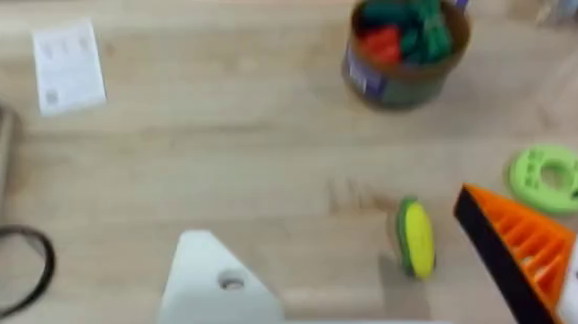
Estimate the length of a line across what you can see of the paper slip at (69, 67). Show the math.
Real size ≈ 9.2 cm
Endpoints: (37, 73), (98, 62)
Size in the image = √((98 − 37)² + (73 − 62)²) = 62 px
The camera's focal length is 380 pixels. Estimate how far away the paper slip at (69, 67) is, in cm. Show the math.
Distance from the camera = focal length × real size ÷ size in the image = 380 × 9.2 ÷ 62 = 56.4 cm
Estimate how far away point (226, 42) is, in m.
0.576
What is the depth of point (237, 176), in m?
0.483
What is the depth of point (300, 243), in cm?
44.5
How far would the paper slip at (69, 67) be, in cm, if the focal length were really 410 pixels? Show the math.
Distance from the camera = focal length × real size ÷ size in the image = 410 × 9.2 ÷ 62 = 60.8 cm
